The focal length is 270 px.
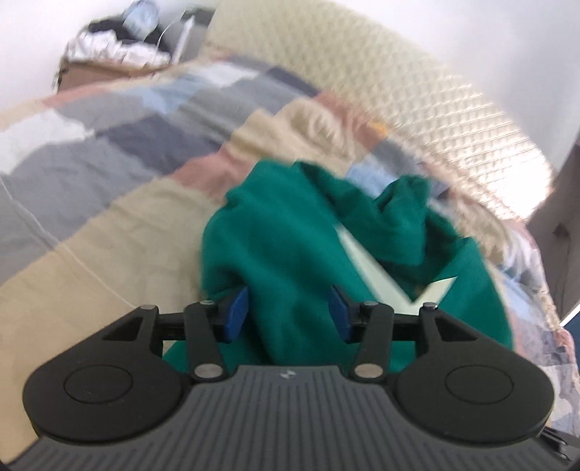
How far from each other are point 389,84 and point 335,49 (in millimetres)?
240

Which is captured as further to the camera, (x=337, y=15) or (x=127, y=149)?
(x=337, y=15)

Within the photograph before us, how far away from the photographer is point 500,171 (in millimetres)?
948

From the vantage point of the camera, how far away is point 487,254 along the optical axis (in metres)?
0.648

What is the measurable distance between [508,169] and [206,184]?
127.3 centimetres

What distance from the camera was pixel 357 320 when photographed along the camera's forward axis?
99 mm

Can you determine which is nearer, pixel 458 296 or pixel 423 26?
pixel 458 296

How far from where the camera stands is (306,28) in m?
0.813

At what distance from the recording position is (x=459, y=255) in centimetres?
34.2

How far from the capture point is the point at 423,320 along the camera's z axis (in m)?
0.083

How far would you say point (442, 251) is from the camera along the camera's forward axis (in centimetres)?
37.1

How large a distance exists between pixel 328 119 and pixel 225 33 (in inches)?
24.31

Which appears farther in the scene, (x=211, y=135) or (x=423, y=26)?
(x=423, y=26)

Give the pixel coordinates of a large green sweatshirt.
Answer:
(290, 236)

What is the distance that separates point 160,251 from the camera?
0.251 metres

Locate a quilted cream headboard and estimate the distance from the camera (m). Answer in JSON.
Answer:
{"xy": [417, 119], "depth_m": 0.919}

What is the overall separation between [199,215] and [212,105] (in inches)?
13.87

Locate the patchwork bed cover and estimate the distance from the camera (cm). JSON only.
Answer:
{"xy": [109, 162], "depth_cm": 30.5}

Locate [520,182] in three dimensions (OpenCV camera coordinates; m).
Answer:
(1.111, -0.224, 0.952)

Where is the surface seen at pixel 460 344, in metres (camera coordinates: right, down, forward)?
(0.050, 0.034, 0.064)
